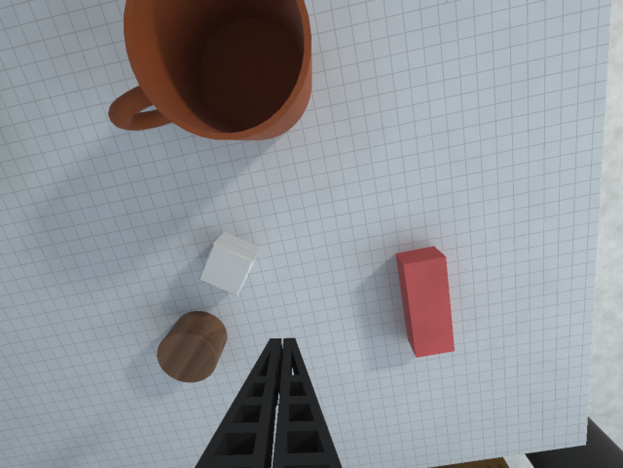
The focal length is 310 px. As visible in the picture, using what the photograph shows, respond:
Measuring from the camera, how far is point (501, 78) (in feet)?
0.70

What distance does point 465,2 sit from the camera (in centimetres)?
20.2

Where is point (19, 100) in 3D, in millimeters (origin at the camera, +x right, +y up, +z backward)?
(-206, 94, -221)

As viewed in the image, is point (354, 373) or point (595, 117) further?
point (354, 373)

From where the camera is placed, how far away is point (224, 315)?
0.27 metres

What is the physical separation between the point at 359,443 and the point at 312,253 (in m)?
0.20

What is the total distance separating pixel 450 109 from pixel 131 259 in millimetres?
270

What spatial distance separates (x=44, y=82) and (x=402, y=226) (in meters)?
0.28

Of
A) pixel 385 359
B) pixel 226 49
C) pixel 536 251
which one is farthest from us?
pixel 385 359

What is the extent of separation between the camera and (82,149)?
230 mm

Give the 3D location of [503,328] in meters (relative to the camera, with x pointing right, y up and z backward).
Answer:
(0.167, -0.082, -0.271)

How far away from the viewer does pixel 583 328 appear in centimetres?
27.1

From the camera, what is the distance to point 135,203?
0.24 m

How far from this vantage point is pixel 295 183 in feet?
0.78

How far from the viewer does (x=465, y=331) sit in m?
0.27

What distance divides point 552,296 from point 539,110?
0.15 meters

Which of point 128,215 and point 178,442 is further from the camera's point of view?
point 178,442
